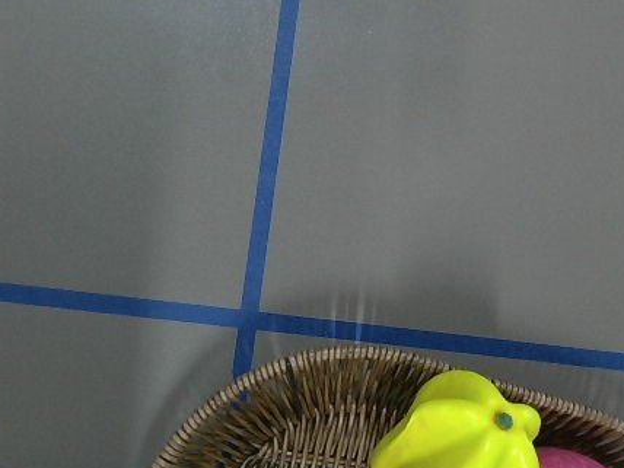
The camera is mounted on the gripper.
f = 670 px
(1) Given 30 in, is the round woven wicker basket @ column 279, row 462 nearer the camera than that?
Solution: yep
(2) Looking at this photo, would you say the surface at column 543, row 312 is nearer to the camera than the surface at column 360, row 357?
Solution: nope
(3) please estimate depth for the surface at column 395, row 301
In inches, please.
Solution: 15.0 in
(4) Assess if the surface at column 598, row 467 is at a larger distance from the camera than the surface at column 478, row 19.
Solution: nope
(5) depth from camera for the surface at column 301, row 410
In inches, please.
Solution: 14.1 in
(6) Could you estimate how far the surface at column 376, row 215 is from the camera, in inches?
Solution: 14.9 in
